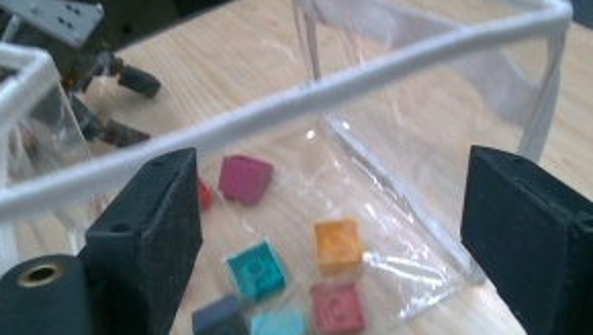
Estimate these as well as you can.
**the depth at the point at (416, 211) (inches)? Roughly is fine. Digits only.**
13

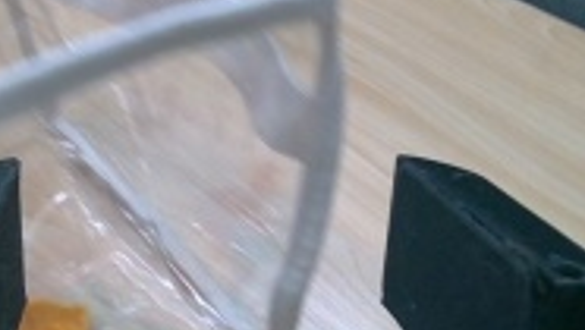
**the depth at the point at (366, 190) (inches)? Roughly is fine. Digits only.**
15

